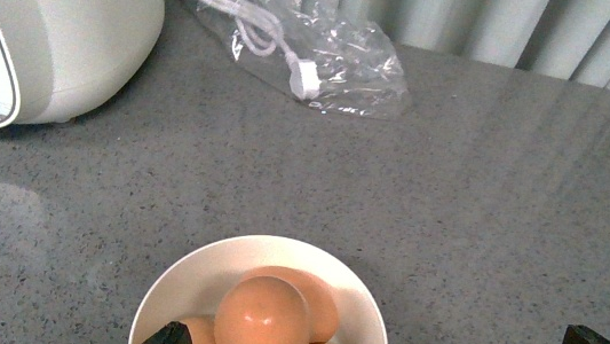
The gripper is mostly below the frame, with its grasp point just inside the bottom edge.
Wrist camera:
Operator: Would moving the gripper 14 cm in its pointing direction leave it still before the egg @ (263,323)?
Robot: No.
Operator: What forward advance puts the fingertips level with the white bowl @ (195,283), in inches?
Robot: About 4.5 in.
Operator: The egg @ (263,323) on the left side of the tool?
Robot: Yes.
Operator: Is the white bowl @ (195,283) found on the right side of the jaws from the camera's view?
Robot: No.
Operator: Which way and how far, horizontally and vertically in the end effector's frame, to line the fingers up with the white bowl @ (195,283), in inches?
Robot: 3.1 in to the left, 2.7 in down.
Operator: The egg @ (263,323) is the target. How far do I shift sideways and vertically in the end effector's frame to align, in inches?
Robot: 1.4 in to the left, 2.0 in down.
